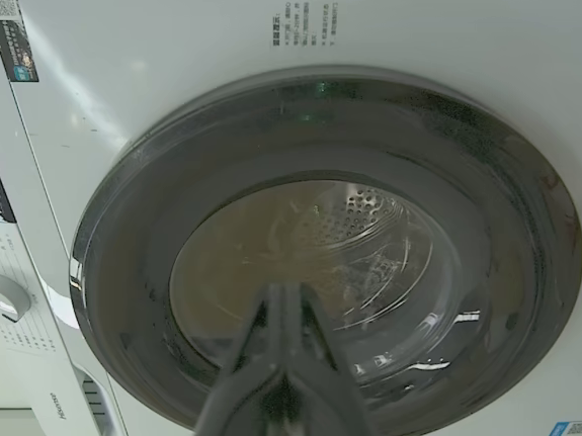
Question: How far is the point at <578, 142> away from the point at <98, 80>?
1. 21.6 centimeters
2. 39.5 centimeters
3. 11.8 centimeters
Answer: 2. 39.5 centimeters

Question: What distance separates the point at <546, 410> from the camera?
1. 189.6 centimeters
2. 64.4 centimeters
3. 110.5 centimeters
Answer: 2. 64.4 centimeters

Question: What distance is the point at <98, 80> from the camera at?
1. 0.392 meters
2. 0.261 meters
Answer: 1. 0.392 meters

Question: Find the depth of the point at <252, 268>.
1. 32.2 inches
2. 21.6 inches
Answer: 2. 21.6 inches

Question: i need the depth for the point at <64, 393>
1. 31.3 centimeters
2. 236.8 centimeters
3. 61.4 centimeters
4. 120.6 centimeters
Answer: 3. 61.4 centimeters

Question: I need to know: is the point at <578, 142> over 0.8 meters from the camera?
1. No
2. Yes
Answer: 1. No

